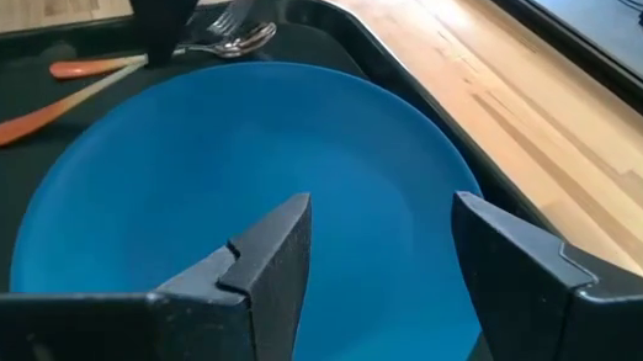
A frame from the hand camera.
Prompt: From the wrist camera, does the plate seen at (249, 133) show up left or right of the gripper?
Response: Left.

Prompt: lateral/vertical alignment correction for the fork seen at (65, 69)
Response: Left: 0.227m, up: 0.001m.

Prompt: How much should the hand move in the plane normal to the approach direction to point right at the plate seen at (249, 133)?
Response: Left: 0.080m, down: 0.037m.

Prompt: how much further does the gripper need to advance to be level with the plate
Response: 0.166m.

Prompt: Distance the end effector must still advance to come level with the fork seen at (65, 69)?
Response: 0.205m.

